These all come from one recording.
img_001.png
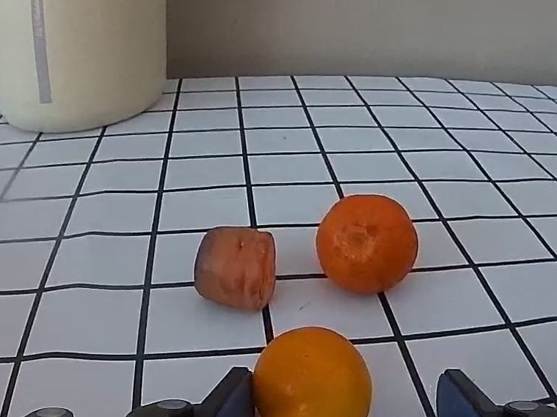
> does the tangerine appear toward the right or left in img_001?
right
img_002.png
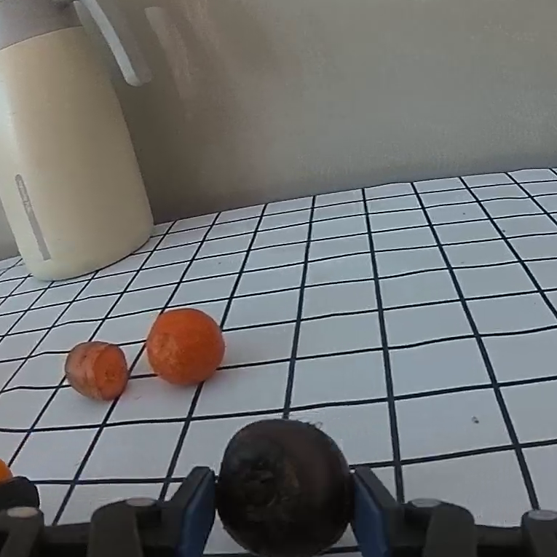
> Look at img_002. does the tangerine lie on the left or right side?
left
